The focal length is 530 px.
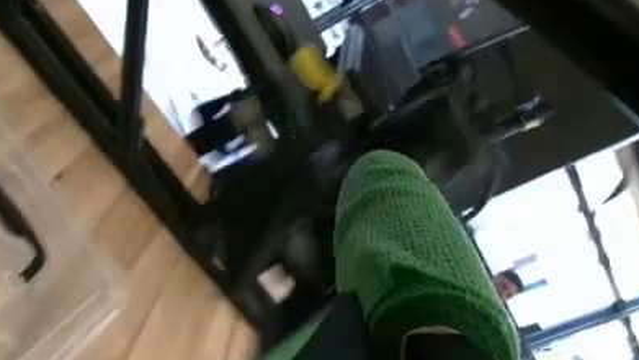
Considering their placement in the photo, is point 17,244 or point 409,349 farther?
point 17,244

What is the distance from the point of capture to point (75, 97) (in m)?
0.617

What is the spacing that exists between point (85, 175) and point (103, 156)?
49 millimetres

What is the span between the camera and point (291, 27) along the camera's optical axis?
1.103 meters

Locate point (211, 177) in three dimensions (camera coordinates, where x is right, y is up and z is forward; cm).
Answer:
(-15.4, 0.2, 76.6)

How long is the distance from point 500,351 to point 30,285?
469 millimetres

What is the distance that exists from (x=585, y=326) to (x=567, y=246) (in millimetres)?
630

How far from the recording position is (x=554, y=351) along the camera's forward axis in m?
3.804

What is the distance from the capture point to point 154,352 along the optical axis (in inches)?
21.73

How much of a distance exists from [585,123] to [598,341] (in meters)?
1.591

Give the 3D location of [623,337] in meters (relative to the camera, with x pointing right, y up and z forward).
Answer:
(2.181, -1.128, 3.644)

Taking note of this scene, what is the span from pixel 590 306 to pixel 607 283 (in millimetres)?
200

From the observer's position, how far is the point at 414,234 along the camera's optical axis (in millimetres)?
109

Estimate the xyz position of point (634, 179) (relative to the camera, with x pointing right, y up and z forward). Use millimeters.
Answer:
(2051, 4, 3394)

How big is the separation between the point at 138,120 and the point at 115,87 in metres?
0.109

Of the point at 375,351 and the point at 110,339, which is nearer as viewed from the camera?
the point at 375,351

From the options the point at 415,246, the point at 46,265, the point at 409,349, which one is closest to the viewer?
the point at 409,349

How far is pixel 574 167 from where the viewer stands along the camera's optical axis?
11.315 feet

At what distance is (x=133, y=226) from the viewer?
620 millimetres

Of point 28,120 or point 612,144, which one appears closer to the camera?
point 28,120

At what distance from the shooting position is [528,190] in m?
3.571

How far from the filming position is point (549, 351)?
150.40 inches

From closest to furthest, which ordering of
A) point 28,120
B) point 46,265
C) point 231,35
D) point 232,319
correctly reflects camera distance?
1. point 46,265
2. point 28,120
3. point 232,319
4. point 231,35
